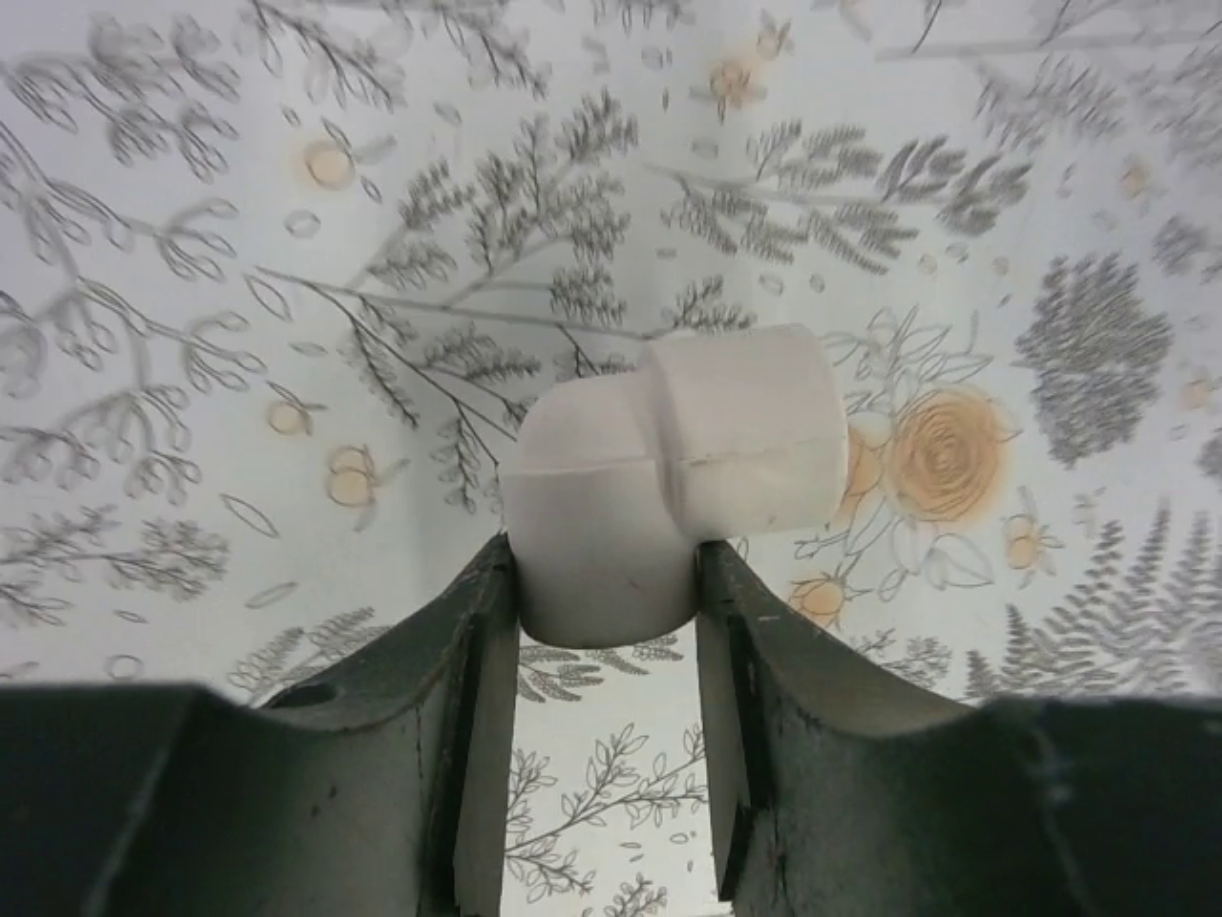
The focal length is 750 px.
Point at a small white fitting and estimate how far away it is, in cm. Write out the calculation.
Location: (718, 440)
Opposite edges: (504, 516), (846, 457)
Apparent span = √((846 - 504)² + (516 - 457)²) = 347 px
True span ≈ 5.9 cm
Distance from the camera = focal length · true span / apparent span = 750 · 5.9 / 347 = 12.8 cm
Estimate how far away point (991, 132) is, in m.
0.204
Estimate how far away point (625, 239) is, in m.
0.179
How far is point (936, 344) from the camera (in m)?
0.208
